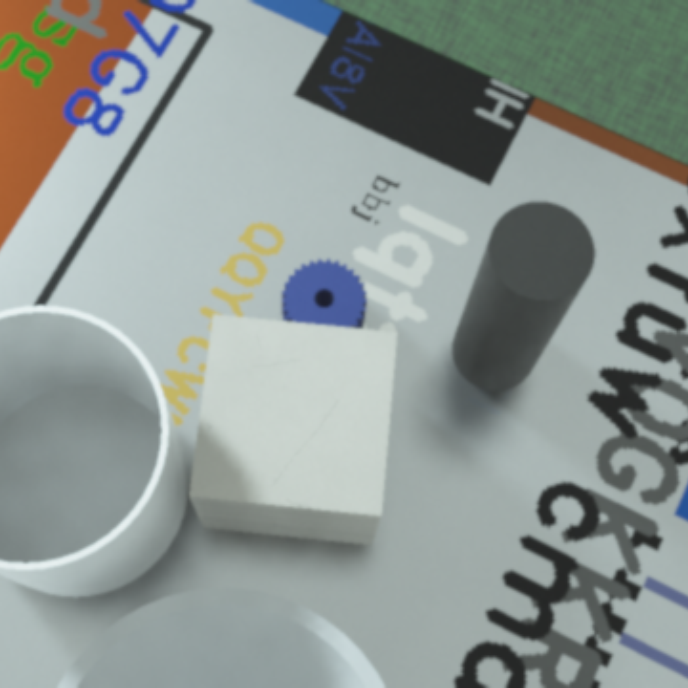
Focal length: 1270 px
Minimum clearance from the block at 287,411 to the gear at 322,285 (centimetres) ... 0.6
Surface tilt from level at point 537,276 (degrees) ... 0
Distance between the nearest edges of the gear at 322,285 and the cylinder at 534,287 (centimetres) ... 2.9
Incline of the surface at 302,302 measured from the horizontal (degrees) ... 1
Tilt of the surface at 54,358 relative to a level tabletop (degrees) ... 89
